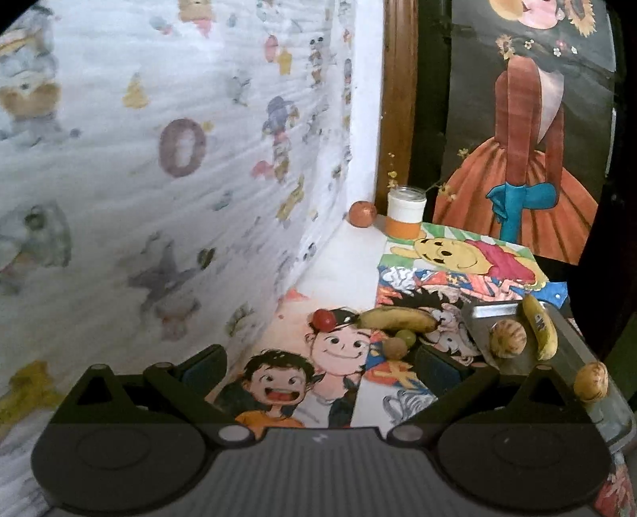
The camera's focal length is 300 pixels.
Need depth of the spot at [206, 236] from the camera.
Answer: around 19.2 cm
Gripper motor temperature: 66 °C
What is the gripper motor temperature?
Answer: 66 °C
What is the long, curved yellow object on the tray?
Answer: A banana
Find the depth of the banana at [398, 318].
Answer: around 36.4 cm
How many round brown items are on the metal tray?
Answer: Two
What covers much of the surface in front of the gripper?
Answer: Colourful cartoon drawings
